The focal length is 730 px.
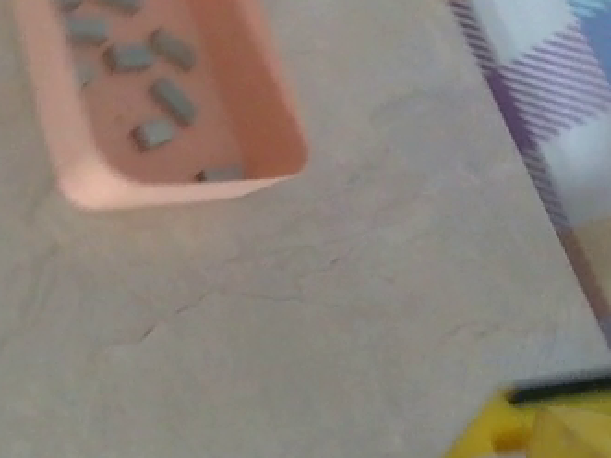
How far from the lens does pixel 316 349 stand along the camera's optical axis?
1.282 feet

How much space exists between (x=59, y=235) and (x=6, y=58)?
8.7 centimetres

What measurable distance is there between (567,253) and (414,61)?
0.834 ft

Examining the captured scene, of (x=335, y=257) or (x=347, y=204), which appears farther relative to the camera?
(x=347, y=204)

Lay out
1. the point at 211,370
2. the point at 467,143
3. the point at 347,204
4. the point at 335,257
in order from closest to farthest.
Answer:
the point at 211,370, the point at 335,257, the point at 347,204, the point at 467,143

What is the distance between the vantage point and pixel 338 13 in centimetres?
54.0

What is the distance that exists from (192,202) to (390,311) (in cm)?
15.1

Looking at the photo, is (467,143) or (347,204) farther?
(467,143)

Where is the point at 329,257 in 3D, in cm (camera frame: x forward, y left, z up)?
(42.6, -1.3, -1.6)

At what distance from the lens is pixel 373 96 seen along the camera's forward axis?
1.740 feet

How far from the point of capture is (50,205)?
1.004ft

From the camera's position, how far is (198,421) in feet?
1.06

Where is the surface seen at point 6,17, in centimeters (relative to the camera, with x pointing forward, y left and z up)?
(32.3, 14.0, 9.9)

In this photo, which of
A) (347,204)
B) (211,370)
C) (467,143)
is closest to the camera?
(211,370)

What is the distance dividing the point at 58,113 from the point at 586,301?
0.50 metres

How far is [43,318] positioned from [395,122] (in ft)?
1.07

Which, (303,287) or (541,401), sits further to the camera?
(303,287)

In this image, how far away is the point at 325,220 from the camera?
0.44 m

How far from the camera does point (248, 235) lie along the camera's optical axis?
1.265 feet

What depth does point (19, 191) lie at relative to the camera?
0.30 m

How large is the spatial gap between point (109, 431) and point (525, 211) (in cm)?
44.4

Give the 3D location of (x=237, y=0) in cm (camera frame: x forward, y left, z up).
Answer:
(39.5, 3.8, 12.7)

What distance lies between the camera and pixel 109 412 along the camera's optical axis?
293 millimetres
